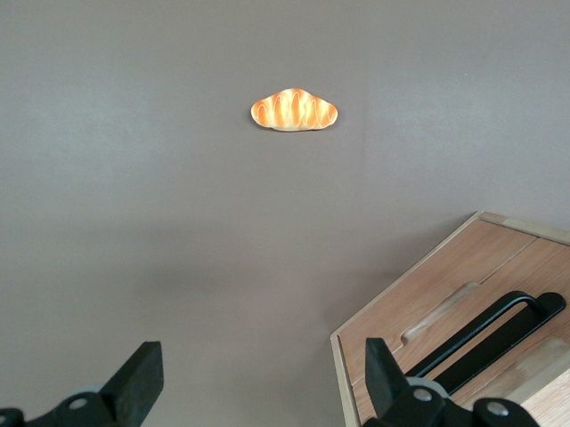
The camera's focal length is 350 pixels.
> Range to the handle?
approx. 340 mm
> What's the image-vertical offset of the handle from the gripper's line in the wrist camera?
96 mm down
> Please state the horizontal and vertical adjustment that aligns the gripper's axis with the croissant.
24 mm to the right / 148 mm up
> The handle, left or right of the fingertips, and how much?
219 mm to the right
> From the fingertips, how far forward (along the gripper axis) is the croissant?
approx. 371 mm
